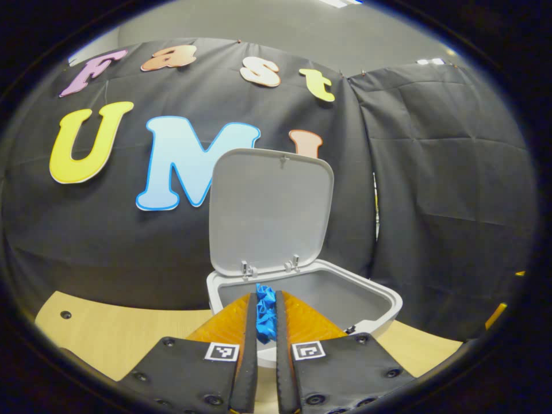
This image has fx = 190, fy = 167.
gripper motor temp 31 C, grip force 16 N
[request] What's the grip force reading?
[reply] Grip force is 16 N.
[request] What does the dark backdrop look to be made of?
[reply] It looks like black fabric, with visible creases and folds.
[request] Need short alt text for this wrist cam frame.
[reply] Gripper holding crumpled blue item by open bin
[request] Tell me the distance from the camera to pixel (292, 119). In millimetres, please. Use a full sentence.
[reply] From the viewpoint of this photo, pixel (292, 119) is 719mm away.
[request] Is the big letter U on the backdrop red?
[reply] No, the big U is yellow.
